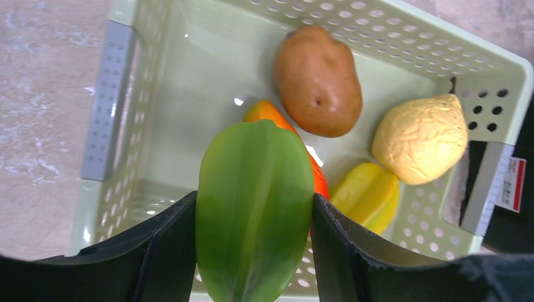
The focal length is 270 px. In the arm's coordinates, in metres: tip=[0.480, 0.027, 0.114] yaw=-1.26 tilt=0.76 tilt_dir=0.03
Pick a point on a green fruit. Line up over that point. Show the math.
Green fruit: pixel (252, 201)
Going straight down, the gripper lands at: (257, 197)
Gap right in the image ≈ -0.010 m
Gap up in the image ≈ 0.009 m
Image right, in the arm's axes = (cos(yaw), sin(yaw)) = (cos(-1.26), sin(-1.26)) = (0.306, -0.952)
Image up, in the arm's axes = (-sin(yaw), cos(yaw)) = (0.952, 0.306)
Move = gap right · image right + gap up · image up = -0.010 · (0.306, -0.952) + 0.009 · (0.952, 0.306) = (0.006, 0.012) m
Target = tip + move = (0.480, 0.027) + (0.006, 0.012) = (0.486, 0.039) m
Distance to move = √(0.006² + 0.012²) = 0.013 m
Lined up already (within 0.02 m)? 0.013 < 0.02, so yes
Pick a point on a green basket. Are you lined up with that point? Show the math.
Green basket: pixel (104, 126)
Going straight down, the gripper lands at: (257, 197)
Gap right in the image ≈ -0.076 m
Gap up in the image ≈ 0.038 m
Image right, in the arm's axes = (cos(yaw), sin(yaw)) = (cos(-1.26), sin(-1.26)) = (0.306, -0.952)
Image up, in the arm's axes = (-sin(yaw), cos(yaw)) = (0.952, 0.306)
Move = gap right · image right + gap up · image up = -0.076 · (0.306, -0.952) + 0.038 · (0.952, 0.306) = (0.013, 0.084) m
Target = tip + move = (0.480, 0.027) + (0.013, 0.084) = (0.493, 0.111) m
Distance to move = √(0.013² + 0.084²) = 0.085 m
Lined up (within 0.02 m)? 0.085 ≥ 0.02, so no
